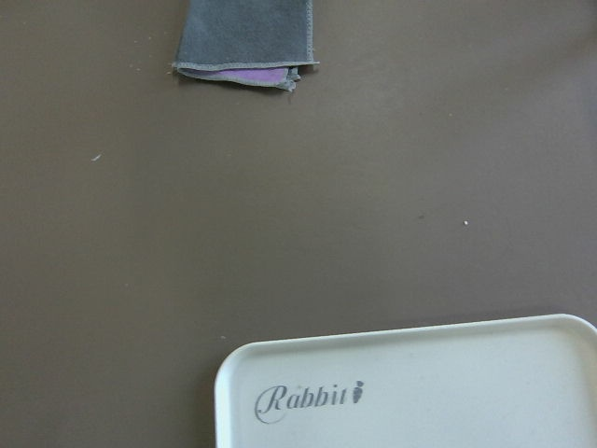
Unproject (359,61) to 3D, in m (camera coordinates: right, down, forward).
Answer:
(0.059, -0.157, 0.419)

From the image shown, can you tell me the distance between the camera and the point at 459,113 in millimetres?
401

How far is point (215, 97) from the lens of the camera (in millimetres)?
416

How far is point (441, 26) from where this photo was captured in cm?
42.6

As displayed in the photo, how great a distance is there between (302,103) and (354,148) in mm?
68

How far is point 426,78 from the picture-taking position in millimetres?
411

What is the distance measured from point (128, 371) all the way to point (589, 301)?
15.07 inches

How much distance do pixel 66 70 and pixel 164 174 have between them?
6.21 inches

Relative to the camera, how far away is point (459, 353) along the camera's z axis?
34.5cm

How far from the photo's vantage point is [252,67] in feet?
1.35

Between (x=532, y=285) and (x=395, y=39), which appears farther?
(x=395, y=39)

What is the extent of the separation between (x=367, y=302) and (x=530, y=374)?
13.7 cm

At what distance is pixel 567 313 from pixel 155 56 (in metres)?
0.44

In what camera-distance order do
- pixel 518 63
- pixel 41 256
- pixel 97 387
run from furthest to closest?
pixel 518 63 → pixel 41 256 → pixel 97 387

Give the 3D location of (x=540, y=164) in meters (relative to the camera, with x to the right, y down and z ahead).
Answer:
(0.217, -0.052, 0.385)

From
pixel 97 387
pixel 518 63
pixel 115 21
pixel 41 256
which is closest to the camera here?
pixel 97 387

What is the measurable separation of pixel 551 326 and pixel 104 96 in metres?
0.45

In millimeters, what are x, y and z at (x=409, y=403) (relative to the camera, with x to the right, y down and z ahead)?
(87, 142, 337)

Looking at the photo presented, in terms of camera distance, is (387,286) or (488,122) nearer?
(387,286)

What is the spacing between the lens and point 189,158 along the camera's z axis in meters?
0.40

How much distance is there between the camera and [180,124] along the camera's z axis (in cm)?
41.0

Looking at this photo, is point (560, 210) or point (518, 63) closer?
point (560, 210)

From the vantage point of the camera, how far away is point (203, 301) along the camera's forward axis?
36.6 cm
